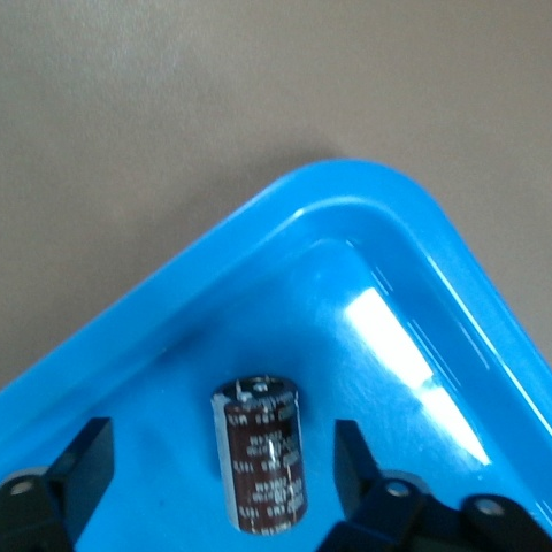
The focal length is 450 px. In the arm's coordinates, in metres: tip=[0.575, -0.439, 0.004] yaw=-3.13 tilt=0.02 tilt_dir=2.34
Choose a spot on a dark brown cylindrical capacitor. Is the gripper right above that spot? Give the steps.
Dark brown cylindrical capacitor: pixel (255, 408)
Spot straight below the gripper: (222, 449)
Offset right in the image ≈ 0.012 m
Offset up in the image ≈ 0.023 m
Image right, in the arm's axes = (cos(yaw), sin(yaw)) = (cos(-3.13), sin(-3.13)) = (-1.000, -0.012)
Image up, in the arm's axes = (-sin(yaw), cos(yaw)) = (0.012, -1.000)
Move = offset right · image right + offset up · image up = 0.012 · (-1.000, -0.012) + 0.023 · (0.012, -1.000) = (-0.012, -0.023) m
New position = tip + move = (0.575, -0.439) + (-0.012, -0.023) = (0.563, -0.462) m
Distance to move = √((-0.012)² + (-0.023)²) = 0.026 m
Lined up (within 0.02 m)? 0.026 ≥ 0.02, so no
